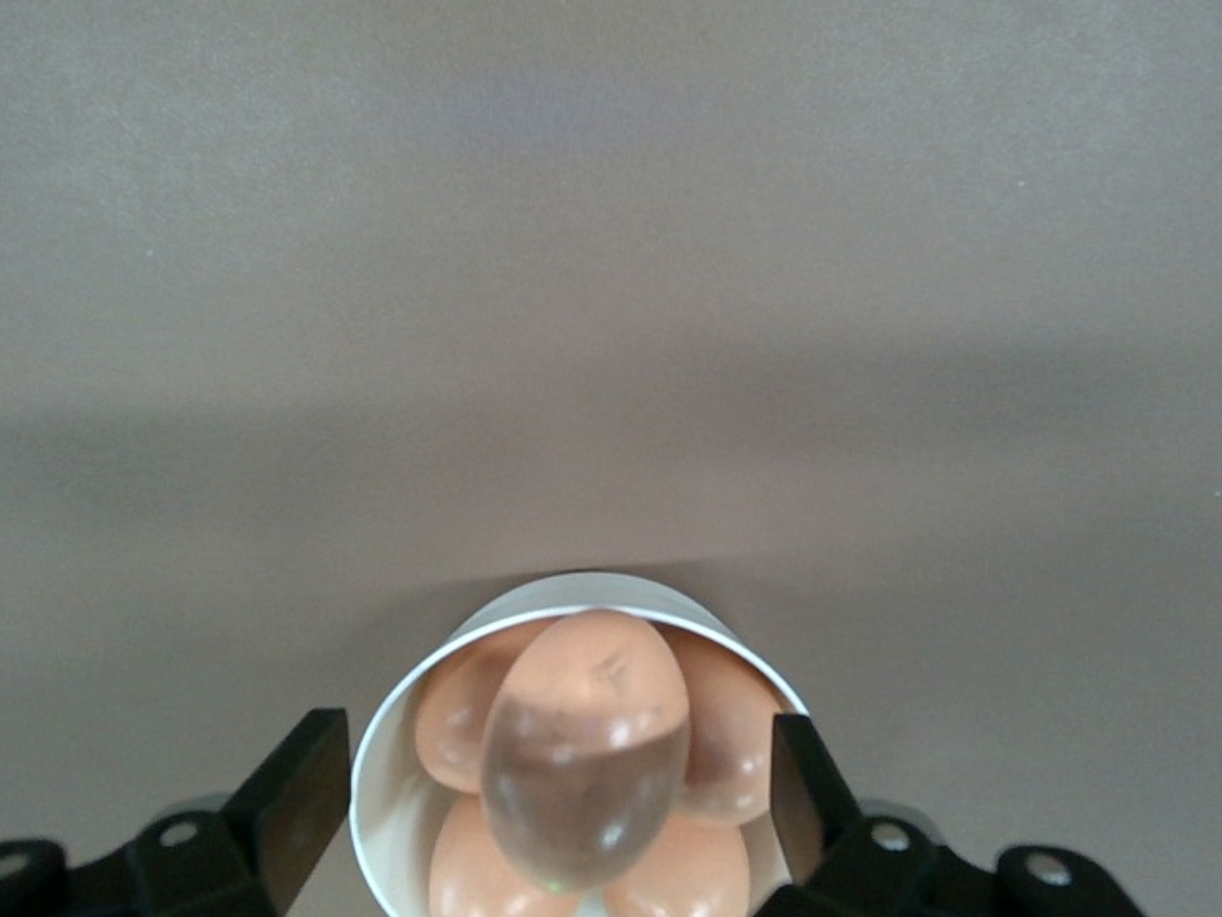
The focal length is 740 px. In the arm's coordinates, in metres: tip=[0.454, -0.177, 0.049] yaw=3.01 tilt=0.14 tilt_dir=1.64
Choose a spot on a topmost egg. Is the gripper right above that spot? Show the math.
Topmost egg: at (585, 736)
Going straight down, the gripper lands at: (567, 730)
Offset right in the image ≈ 0.004 m
Offset up in the image ≈ 0.009 m
Image right, in the arm's axes = (cos(yaw), sin(yaw)) = (cos(3.01), sin(3.01)) = (-0.991, 0.131)
Image up, in the arm's axes = (-sin(yaw), cos(yaw)) = (-0.131, -0.991)
Move = offset right × image right + offset up × image up = 0.004 × (-0.991, 0.131) + 0.009 × (-0.131, -0.991) = (-0.005, -0.008) m
New position = tip + move = (0.454, -0.177) + (-0.005, -0.008) = (0.449, -0.185) m
Length of the move = √((-0.005)² + (-0.008)²) = 0.009 m
Lined up (within 0.02 m)? 0.009 < 0.02, so yes
